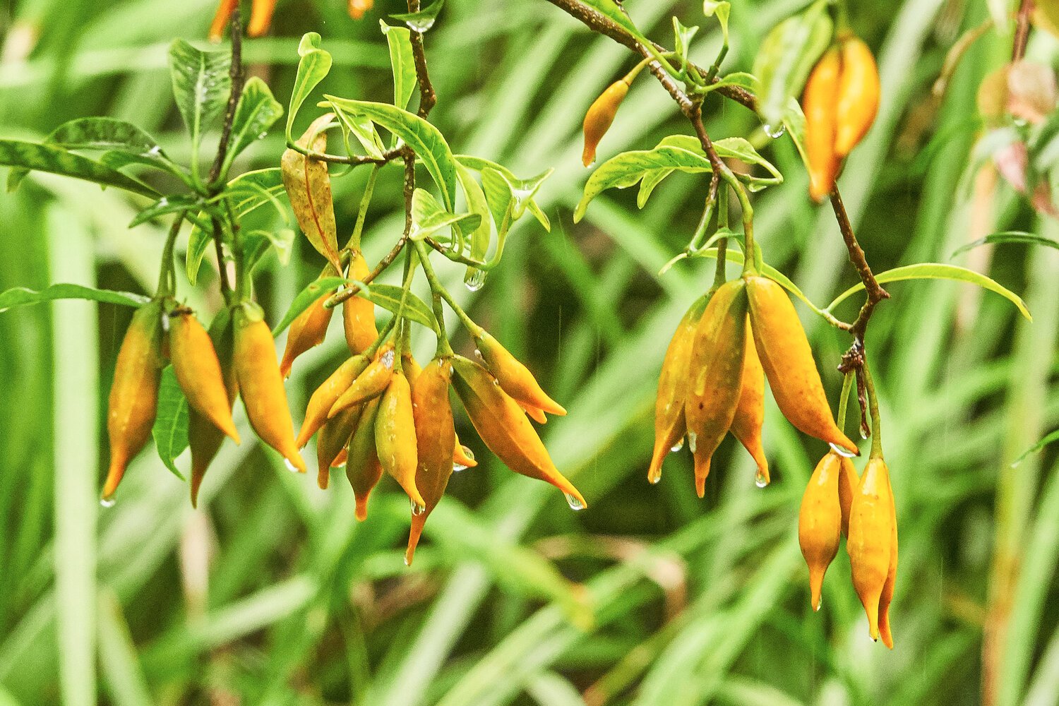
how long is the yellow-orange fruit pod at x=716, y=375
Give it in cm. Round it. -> 5 cm.
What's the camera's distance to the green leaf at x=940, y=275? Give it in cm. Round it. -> 40 cm.
